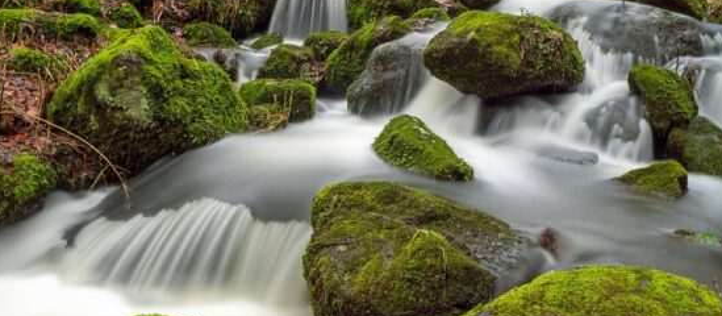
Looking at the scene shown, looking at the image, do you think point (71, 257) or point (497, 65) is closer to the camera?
point (71, 257)

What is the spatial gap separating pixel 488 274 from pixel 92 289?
11.6 feet

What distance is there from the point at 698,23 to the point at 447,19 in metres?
4.26

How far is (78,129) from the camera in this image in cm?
694

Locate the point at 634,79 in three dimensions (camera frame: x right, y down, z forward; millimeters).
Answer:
(3815, -1092, 9379)

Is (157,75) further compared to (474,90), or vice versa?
(474,90)

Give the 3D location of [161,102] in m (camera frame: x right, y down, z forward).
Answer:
(-2.30, -0.65, 7.26)

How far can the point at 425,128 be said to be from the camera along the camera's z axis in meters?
7.94

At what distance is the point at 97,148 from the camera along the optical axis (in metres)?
7.07

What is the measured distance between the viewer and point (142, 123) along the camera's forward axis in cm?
714

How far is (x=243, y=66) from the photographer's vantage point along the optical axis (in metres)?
12.0

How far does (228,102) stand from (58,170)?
2388 millimetres

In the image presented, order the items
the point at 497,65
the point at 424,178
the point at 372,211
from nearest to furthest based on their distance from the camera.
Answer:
the point at 372,211 < the point at 424,178 < the point at 497,65

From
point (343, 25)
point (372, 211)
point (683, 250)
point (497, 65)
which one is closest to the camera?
point (372, 211)

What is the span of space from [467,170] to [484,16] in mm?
2739

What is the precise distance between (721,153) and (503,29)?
121 inches

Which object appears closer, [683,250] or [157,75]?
[683,250]

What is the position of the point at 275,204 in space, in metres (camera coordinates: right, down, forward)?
(-0.88, 0.48, 6.52)

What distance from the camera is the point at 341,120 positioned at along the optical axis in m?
9.99

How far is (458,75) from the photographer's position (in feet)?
29.7

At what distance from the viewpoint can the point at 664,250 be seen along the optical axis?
6.00m

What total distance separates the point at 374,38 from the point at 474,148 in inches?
120

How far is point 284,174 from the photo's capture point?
7.20m
